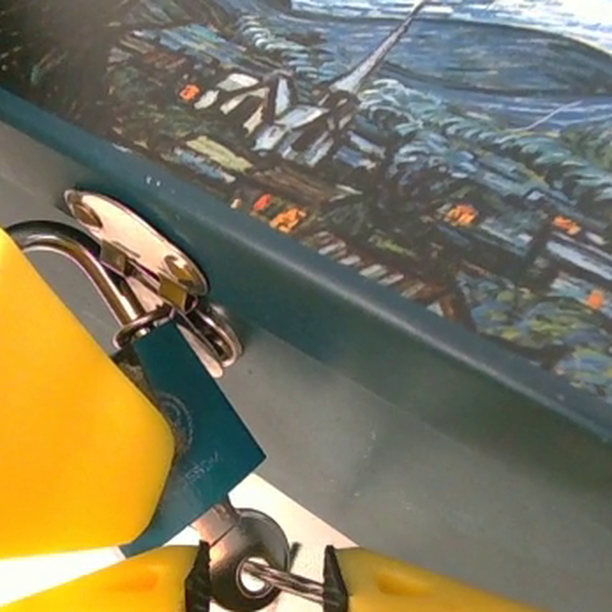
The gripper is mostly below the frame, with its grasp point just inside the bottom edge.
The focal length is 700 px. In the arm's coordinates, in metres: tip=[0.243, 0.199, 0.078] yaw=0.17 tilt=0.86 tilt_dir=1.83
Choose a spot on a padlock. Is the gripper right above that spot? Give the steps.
Padlock: at (203, 447)
Spot straight below the gripper: (298, 598)
Error right in the image ≈ -0.008 m
Error up in the image ≈ 0.017 m
Image right, in the arm's axes = (cos(yaw), sin(yaw)) = (cos(0.17), sin(0.17)) = (0.986, 0.169)
Image up, in the arm's axes = (-sin(yaw), cos(yaw)) = (-0.169, 0.986)
Move = error right × image right + error up × image up = -0.008 × (0.986, 0.169) + 0.017 × (-0.169, 0.986) = (-0.011, 0.015) m
Target = tip + move = (0.243, 0.199) + (-0.011, 0.015) = (0.232, 0.214) m
Distance to move = √((-0.011)² + 0.015²) = 0.019 m
Lined up (within 0.02 m)? 0.019 < 0.02, so yes
